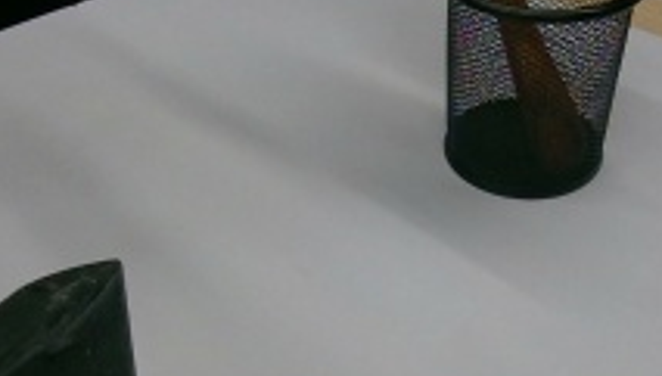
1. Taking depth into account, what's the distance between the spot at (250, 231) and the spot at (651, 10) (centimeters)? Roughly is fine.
36
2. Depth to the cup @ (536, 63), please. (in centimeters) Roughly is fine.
28
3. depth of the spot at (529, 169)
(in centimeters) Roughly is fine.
32
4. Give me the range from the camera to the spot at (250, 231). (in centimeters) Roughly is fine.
33
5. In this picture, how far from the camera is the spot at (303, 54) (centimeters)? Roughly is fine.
45
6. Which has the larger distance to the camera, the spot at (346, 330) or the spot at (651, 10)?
spot at (651, 10)
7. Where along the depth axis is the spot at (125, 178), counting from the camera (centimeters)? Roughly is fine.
37
